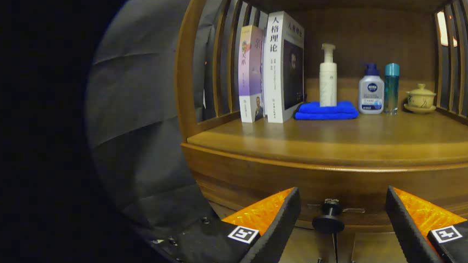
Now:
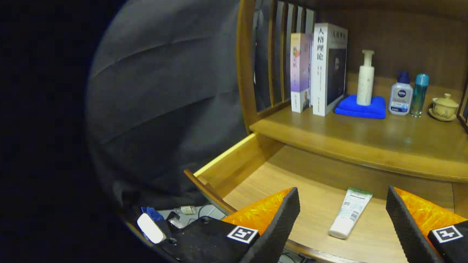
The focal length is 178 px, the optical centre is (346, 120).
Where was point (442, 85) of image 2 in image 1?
[412, 79]
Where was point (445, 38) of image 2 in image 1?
[407, 30]
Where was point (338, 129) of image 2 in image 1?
[302, 133]
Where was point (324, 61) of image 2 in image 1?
[279, 53]
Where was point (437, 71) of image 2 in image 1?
[404, 66]
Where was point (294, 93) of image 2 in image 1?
[243, 97]
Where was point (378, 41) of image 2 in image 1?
[337, 40]
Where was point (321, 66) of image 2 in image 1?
[275, 59]
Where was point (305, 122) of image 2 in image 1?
[259, 131]
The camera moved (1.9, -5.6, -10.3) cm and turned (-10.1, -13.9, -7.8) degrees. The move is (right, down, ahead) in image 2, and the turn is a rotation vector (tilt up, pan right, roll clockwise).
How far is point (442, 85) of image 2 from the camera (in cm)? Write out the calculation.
Match in image 1: (412, 79)
Lens distortion: too large to triangulate
Estimated depth ≈ 50.6 cm
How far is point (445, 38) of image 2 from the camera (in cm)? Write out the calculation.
Match in image 1: (407, 30)
Lens distortion: too large to triangulate
Estimated depth ≈ 43.6 cm
